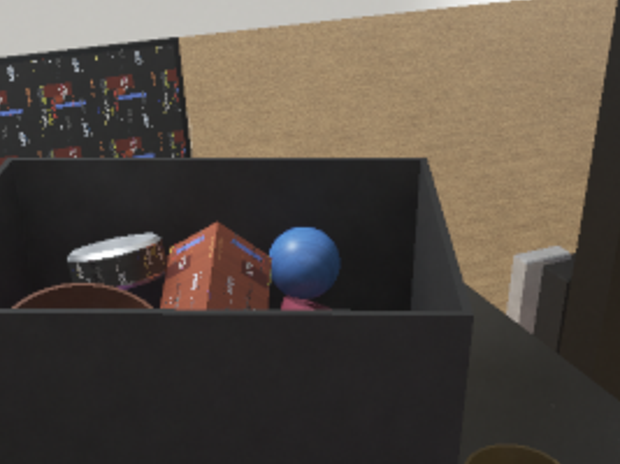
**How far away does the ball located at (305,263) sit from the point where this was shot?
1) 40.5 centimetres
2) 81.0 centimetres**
2

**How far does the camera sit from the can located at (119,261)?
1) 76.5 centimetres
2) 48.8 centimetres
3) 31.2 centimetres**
1

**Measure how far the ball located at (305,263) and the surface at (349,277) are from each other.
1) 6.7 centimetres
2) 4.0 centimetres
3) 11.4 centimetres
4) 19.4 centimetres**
3

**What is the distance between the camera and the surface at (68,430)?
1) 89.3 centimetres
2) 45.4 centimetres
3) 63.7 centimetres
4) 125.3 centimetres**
3

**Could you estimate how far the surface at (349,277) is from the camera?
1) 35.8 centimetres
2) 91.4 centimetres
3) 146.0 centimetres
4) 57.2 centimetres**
2

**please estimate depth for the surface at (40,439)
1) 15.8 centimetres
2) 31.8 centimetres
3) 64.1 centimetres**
3

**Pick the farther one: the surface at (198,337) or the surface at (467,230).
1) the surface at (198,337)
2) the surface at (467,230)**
2

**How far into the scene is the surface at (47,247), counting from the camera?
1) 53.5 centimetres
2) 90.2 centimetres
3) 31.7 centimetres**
2

